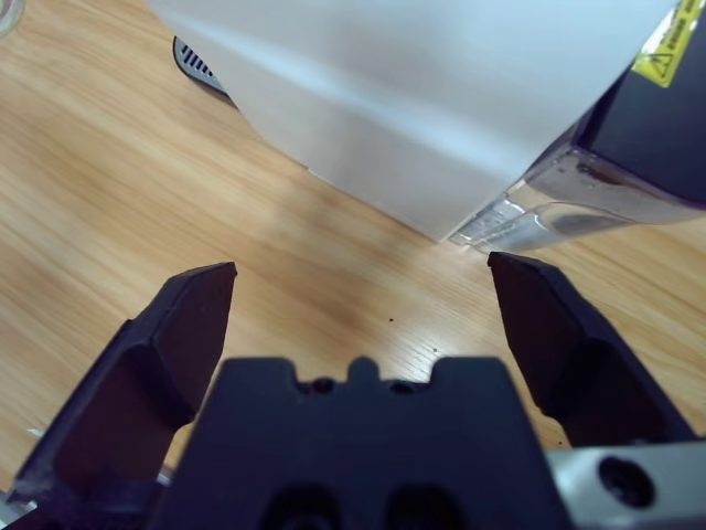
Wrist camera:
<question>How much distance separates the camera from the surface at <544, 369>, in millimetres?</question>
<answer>about 86 mm</answer>
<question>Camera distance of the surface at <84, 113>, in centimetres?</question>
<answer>about 28.4 cm</answer>
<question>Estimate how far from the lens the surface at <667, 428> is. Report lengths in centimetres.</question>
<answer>about 5.5 cm</answer>
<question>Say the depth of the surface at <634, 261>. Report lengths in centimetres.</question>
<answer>about 25.9 cm</answer>
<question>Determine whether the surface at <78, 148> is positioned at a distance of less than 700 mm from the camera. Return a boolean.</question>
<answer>true</answer>
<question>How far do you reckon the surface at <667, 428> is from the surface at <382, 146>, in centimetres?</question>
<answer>about 14.3 cm</answer>
